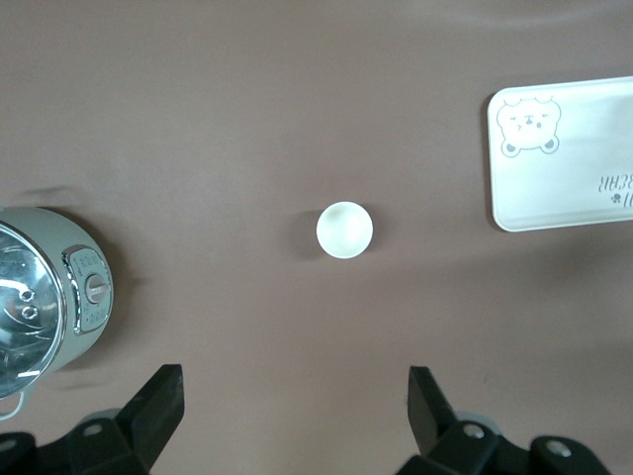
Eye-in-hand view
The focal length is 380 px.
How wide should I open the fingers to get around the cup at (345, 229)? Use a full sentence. The width across the cup at (345, 229) works out to 8.0 centimeters.
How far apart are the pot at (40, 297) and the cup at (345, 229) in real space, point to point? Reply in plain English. Straight-line distance, the pot at (40, 297) to the cup at (345, 229): 42.9 centimeters.
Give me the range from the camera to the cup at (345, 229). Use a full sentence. The cup at (345, 229) lies at roughly 55.8 centimeters from the camera.
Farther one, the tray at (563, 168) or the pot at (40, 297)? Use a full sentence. Of the tray at (563, 168) and the pot at (40, 297), the more remote from the camera is the tray.
